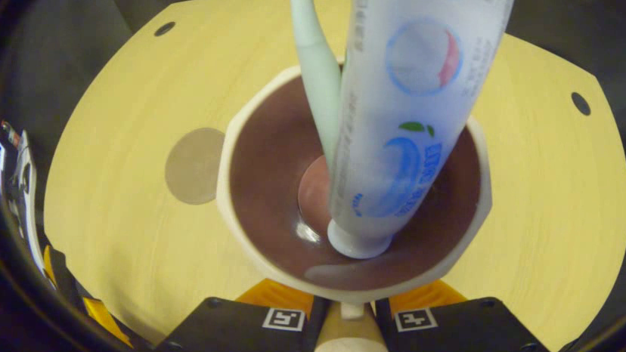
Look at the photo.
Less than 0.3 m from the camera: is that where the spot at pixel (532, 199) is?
Yep

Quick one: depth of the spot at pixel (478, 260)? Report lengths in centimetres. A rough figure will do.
Close to 18 cm.

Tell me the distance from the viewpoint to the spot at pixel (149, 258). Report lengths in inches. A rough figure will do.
Maybe 8 in.

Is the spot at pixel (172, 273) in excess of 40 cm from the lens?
Nope

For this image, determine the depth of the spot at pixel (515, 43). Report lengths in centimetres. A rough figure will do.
Approximately 25 cm.

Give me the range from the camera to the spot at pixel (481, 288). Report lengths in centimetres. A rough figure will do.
It's about 17 cm away.

